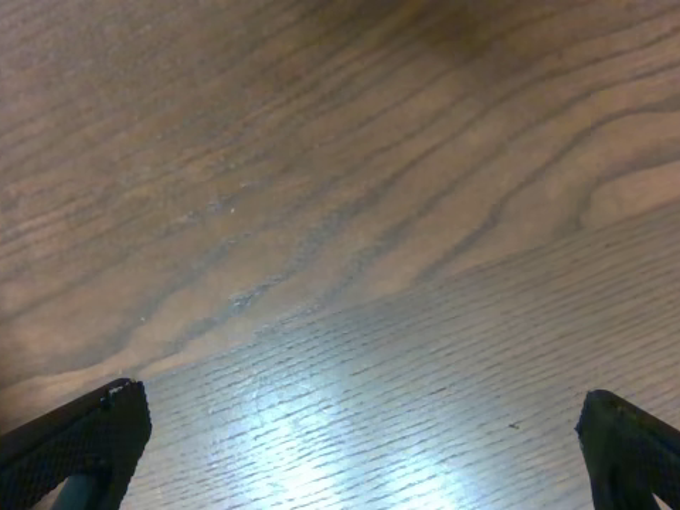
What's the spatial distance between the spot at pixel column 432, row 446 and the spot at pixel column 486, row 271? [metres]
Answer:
0.091
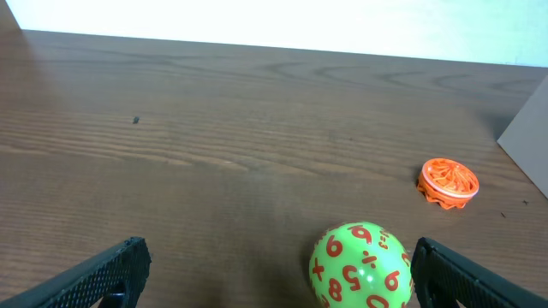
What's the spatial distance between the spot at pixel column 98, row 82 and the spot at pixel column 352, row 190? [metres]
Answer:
0.401
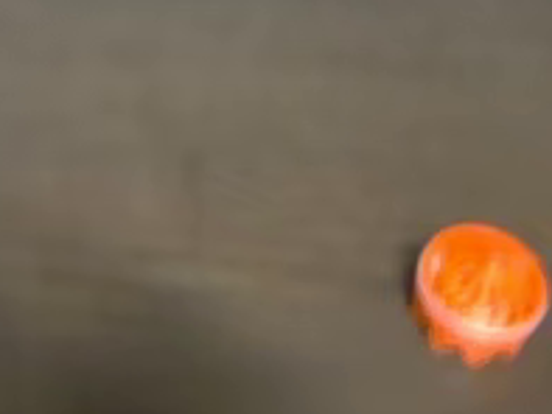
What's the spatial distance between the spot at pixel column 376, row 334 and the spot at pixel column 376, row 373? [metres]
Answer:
0.017
